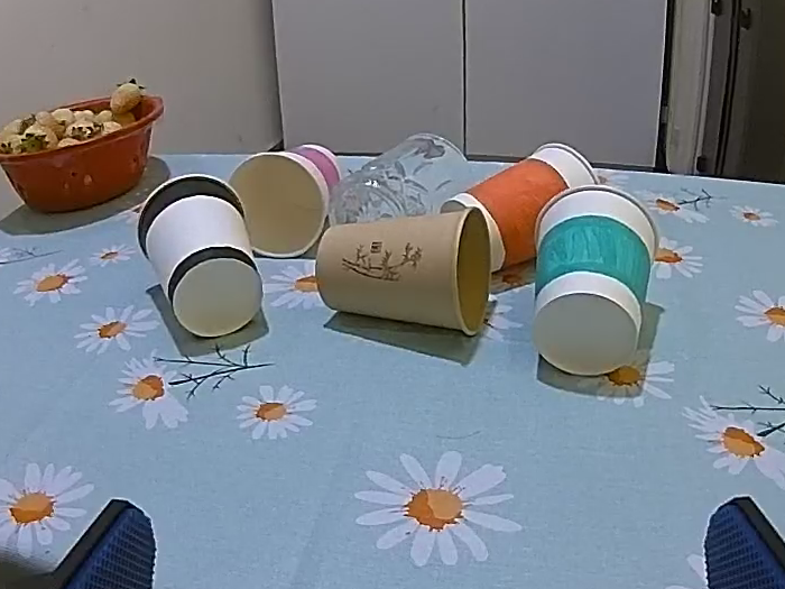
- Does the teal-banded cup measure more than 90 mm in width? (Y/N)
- N.
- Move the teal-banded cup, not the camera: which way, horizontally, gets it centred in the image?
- Left.
